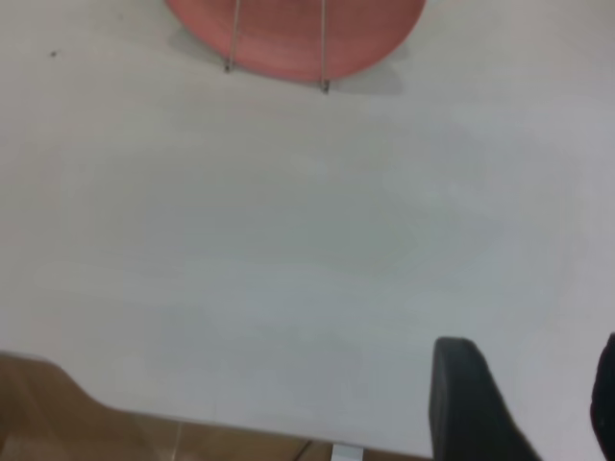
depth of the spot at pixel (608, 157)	49 centimetres
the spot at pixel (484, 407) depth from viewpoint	10 centimetres
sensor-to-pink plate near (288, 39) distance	49 centimetres
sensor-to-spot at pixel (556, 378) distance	42 centimetres
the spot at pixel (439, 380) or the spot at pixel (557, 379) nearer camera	the spot at pixel (439, 380)
